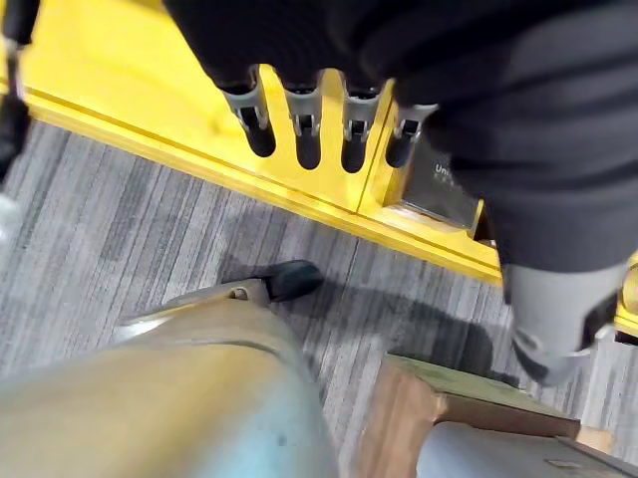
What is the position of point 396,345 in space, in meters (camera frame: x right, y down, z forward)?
(0.143, 0.182, 0.643)

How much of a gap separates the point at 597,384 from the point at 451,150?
3.274ft

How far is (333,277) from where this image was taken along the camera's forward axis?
0.618 m

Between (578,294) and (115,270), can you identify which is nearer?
(578,294)

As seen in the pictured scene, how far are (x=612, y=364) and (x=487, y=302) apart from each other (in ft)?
1.297

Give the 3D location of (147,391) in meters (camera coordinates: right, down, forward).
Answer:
(-0.071, 0.054, 0.124)

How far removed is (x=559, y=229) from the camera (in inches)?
2.42

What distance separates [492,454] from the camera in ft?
1.278

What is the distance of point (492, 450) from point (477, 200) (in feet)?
1.044

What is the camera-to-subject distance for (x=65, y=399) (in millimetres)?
115

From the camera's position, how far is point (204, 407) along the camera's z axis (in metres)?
0.120

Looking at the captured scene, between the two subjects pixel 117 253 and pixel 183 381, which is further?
pixel 117 253

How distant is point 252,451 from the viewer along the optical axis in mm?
111

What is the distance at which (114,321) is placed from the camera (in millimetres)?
528

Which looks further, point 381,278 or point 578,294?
point 381,278

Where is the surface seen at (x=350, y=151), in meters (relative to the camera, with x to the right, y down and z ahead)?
(0.012, -0.055, 0.163)

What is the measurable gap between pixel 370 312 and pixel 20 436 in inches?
22.58

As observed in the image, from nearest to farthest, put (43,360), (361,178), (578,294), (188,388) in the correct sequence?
1. (578,294)
2. (188,388)
3. (361,178)
4. (43,360)

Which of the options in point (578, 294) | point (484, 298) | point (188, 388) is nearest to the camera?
point (578, 294)

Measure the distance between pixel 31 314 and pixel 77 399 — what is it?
0.542 metres

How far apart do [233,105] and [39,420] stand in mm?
127

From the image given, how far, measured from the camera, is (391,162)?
0.165m

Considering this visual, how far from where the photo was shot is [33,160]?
0.504 meters
